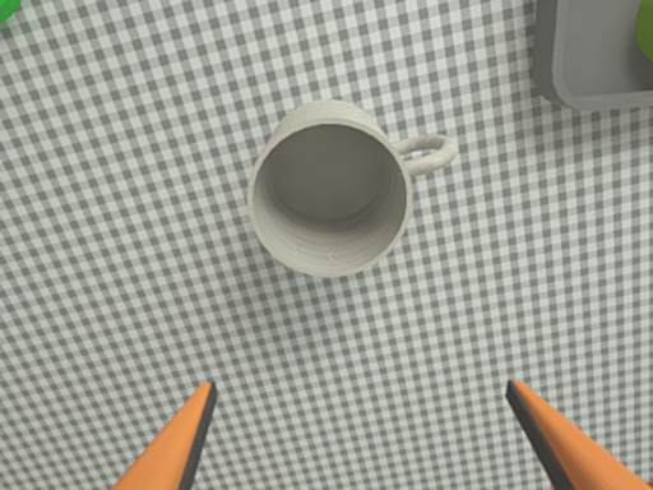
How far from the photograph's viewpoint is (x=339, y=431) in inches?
18.06

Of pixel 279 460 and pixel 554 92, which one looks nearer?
pixel 554 92

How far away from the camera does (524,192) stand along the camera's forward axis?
37.4 cm

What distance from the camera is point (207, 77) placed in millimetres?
341

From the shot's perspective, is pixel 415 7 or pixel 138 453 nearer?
pixel 415 7

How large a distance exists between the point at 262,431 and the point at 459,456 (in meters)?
0.191

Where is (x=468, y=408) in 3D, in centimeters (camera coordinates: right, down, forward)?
(13.1, 15.1, 45.0)

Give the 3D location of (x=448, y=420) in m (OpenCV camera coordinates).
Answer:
(0.113, 0.163, 0.455)

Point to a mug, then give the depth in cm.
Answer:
[336, 188], 36.7 cm

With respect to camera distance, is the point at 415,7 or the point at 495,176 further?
the point at 495,176

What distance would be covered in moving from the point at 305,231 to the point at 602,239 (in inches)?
9.41

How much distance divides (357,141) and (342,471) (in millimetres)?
320

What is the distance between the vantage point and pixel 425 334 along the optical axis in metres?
0.420

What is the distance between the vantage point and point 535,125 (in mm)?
355

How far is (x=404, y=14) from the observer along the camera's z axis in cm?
32.7

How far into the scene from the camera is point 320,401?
44.5 centimetres

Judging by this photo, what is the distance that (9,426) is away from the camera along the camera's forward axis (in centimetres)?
45.2

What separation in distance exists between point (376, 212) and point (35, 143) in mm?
253
